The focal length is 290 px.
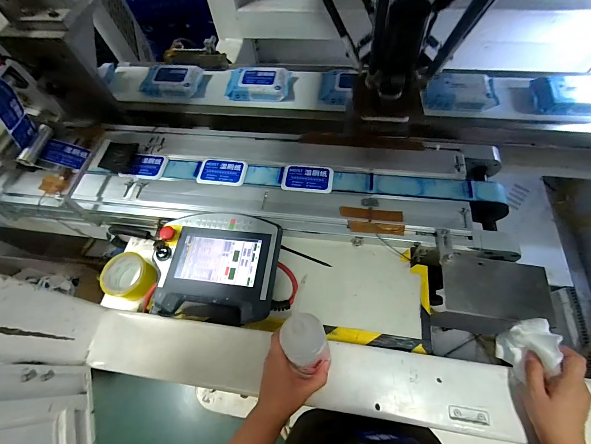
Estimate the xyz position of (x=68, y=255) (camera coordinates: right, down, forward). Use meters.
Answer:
(-1.074, 0.158, 1.366)

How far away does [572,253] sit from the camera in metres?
1.116

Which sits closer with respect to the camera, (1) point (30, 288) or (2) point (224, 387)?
(1) point (30, 288)

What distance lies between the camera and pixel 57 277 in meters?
1.369

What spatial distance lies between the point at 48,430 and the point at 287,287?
39.2 centimetres

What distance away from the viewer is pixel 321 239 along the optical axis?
60.0 cm

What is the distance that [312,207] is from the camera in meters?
0.614

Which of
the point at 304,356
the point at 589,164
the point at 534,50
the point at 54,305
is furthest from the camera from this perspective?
the point at 534,50

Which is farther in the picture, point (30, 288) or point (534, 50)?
point (534, 50)

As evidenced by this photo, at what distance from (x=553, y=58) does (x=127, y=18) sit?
1934mm

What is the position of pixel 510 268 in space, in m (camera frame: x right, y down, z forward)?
(0.383, 0.082, 0.517)

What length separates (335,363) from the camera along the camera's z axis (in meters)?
0.469

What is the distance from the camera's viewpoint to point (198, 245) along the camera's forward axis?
566 millimetres

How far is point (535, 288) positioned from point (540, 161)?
1.044 meters

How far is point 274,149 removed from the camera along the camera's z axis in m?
0.702

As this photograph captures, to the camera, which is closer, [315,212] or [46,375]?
[46,375]

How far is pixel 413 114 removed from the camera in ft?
2.178

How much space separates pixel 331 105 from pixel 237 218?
0.441m

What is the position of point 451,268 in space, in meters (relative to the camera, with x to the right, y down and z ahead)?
(0.278, 0.083, 0.515)

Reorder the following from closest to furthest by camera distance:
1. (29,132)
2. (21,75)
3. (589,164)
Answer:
(21,75), (29,132), (589,164)

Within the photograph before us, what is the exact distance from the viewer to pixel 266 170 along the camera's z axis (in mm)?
666

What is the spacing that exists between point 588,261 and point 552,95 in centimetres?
74.4

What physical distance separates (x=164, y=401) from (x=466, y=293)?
1.271m
